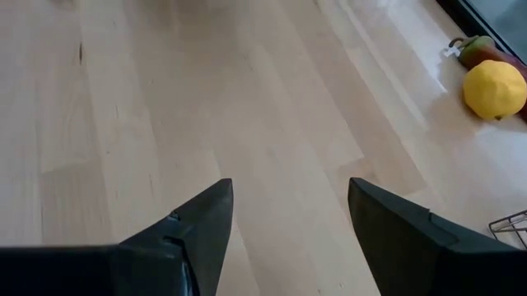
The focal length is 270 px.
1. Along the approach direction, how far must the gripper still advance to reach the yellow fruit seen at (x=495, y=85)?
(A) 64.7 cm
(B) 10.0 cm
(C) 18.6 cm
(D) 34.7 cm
C
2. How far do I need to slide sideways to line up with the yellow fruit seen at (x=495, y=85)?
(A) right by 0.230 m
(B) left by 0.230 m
A
